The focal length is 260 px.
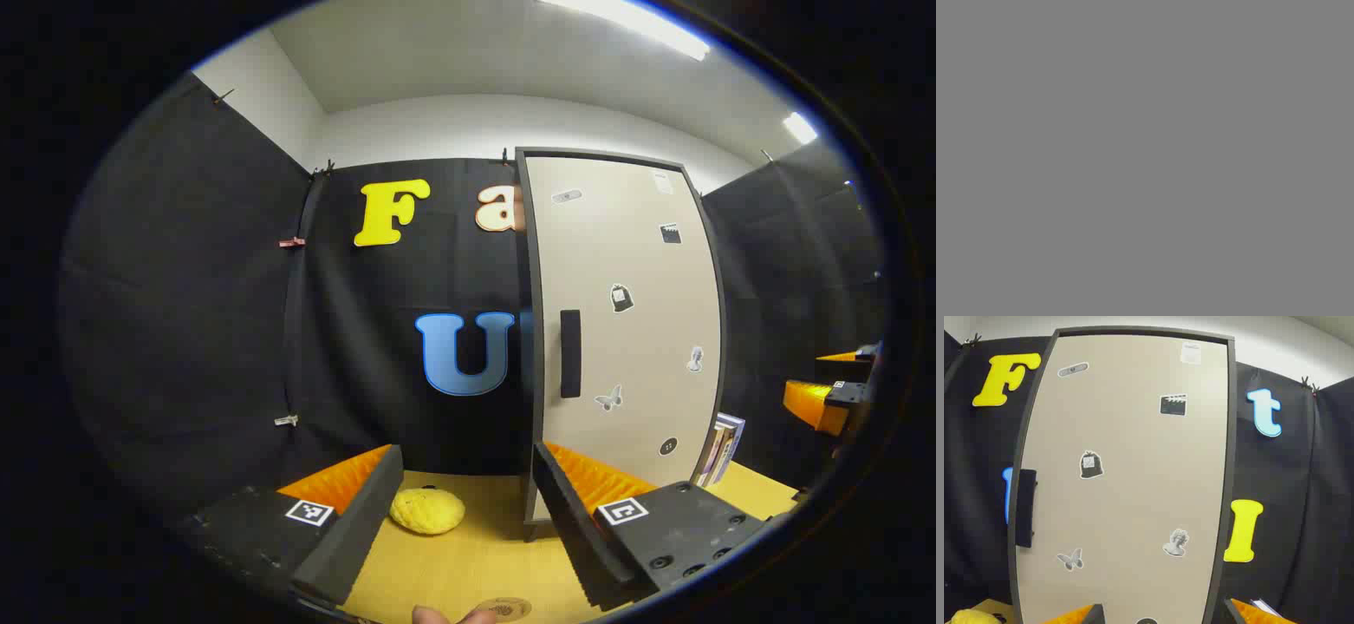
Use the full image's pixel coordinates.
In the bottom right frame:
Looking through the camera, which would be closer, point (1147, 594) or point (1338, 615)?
point (1147, 594)

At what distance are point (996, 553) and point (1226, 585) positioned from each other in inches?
38.22

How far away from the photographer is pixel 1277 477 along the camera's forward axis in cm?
98.0

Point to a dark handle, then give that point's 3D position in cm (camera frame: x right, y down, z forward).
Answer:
[1025, 508], at (-19.2, 6.4, 35.2)

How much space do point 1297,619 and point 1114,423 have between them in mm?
1123

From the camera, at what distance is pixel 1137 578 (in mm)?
363

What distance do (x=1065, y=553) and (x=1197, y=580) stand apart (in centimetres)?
21.9

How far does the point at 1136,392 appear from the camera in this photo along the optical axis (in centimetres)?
40.6

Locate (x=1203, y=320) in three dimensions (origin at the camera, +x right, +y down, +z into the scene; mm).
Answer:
(283, -956, 1149)

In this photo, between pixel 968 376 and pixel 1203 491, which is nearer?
pixel 1203 491

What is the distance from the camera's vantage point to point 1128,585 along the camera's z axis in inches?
14.23

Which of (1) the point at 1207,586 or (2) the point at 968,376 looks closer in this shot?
(1) the point at 1207,586

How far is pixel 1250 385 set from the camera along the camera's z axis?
3.417 feet

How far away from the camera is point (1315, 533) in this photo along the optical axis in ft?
2.85

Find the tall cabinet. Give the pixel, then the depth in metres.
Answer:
(1126, 502), 0.379 metres

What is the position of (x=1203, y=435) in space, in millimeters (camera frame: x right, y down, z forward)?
(86, -63, 395)

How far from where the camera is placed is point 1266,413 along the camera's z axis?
1.02 meters

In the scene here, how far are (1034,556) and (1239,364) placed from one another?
3.893 ft

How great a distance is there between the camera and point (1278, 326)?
1185 millimetres
